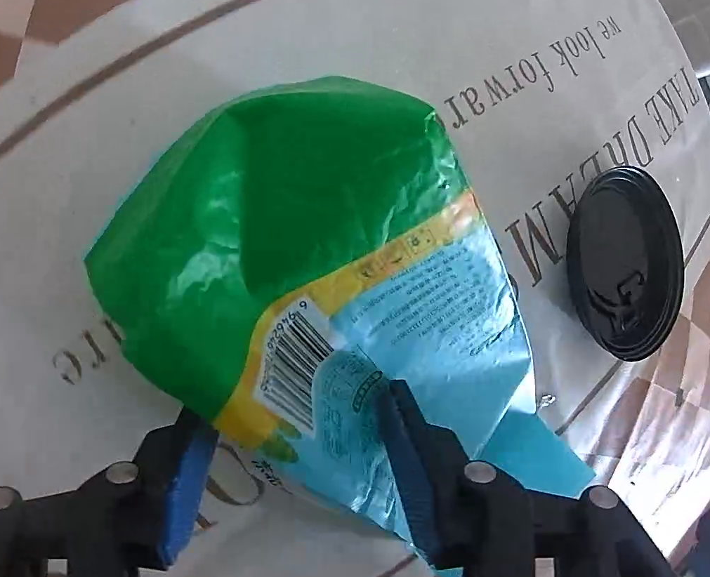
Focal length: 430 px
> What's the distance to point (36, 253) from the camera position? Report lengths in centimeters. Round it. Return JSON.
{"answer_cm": 12}
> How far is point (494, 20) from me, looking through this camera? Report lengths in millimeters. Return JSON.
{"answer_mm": 176}
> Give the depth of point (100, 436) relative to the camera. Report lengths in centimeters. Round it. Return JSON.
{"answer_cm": 13}
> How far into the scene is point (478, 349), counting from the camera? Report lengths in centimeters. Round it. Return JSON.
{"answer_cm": 13}
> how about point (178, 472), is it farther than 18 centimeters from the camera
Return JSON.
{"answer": false}
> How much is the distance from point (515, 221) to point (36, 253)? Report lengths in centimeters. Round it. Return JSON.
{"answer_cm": 19}
